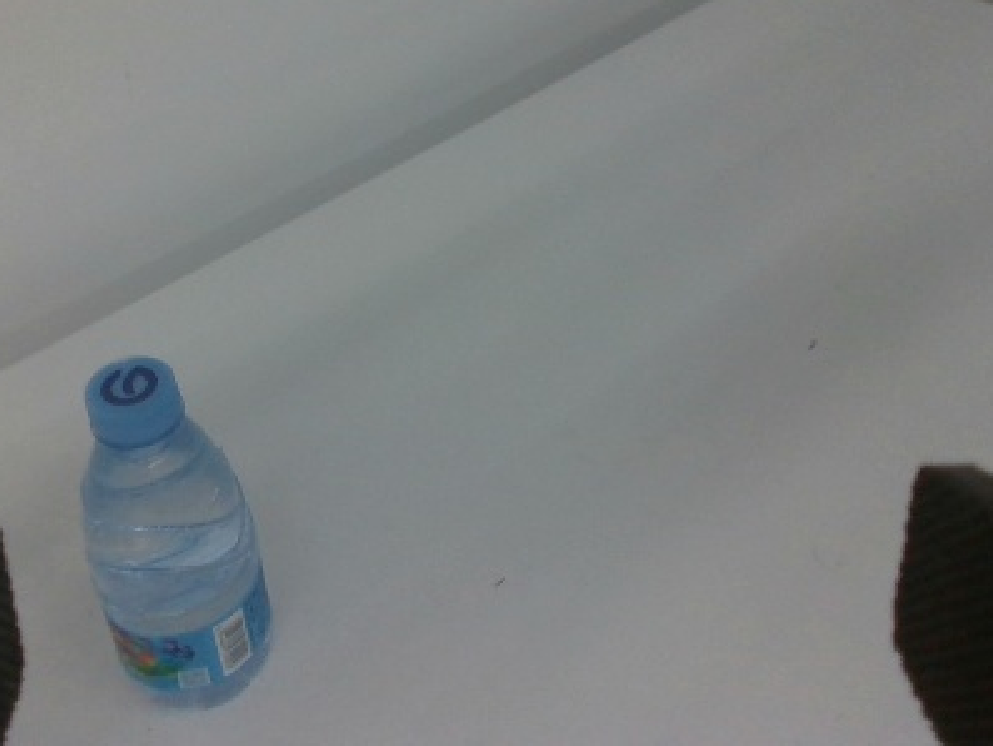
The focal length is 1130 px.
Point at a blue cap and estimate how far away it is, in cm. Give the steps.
Position in the image: (133, 391)
Edges: (87, 414), (179, 391)
Apparent span = √((179 − 87)² + (414 − 391)²) = 95 px
True span ≈ 3.1 cm
Depth = focal length × true span / apparent span = 1130 × 3.1 / 95 = 36.9 cm
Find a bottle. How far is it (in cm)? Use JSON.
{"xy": [171, 534], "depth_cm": 40.6}
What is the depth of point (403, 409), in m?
0.589
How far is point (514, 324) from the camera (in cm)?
62.7
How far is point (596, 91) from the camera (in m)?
0.793
